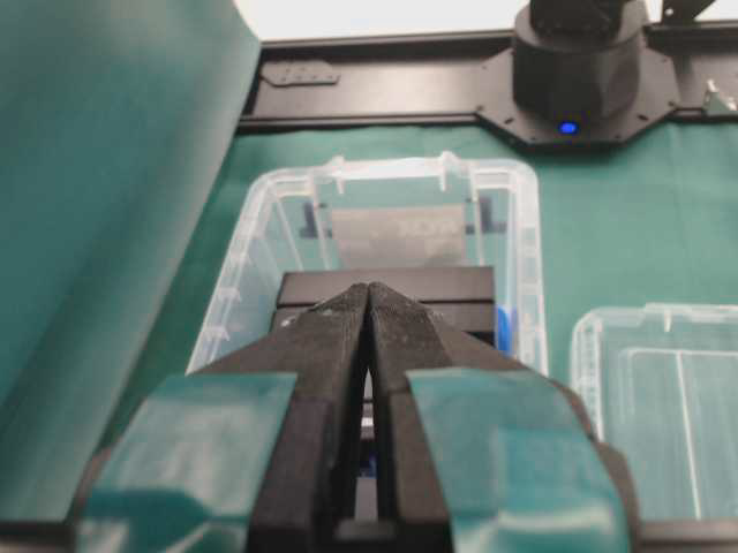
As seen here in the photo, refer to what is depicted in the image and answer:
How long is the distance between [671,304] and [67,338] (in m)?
0.453

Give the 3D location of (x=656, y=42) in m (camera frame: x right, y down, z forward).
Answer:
(0.338, -0.259, 0.822)

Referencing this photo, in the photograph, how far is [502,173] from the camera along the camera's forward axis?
18.33 inches

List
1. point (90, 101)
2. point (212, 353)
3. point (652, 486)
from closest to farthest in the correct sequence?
point (212, 353) → point (652, 486) → point (90, 101)

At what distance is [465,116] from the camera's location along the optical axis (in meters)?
0.781

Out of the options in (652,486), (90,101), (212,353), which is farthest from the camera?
(90,101)

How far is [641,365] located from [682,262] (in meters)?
0.118

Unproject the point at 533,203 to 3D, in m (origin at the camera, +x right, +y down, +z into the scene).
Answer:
(0.107, -0.042, 0.445)

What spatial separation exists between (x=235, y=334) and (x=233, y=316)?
0.038 feet

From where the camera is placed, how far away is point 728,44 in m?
0.800

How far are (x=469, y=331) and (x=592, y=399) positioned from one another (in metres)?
0.131

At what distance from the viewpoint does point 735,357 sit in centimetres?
52.9

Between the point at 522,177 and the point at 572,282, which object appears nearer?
the point at 522,177

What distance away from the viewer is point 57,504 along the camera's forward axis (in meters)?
0.509

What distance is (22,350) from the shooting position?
49.4 cm

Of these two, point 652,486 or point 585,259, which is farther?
point 585,259

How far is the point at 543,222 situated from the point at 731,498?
0.281m

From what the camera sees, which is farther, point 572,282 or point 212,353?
point 572,282

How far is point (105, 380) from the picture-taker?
0.571 m

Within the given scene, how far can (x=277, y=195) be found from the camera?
19.62 inches

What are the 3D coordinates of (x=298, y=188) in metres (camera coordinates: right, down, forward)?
(-0.039, -0.056, 0.495)

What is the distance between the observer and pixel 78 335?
548mm

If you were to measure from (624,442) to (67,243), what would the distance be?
0.422m
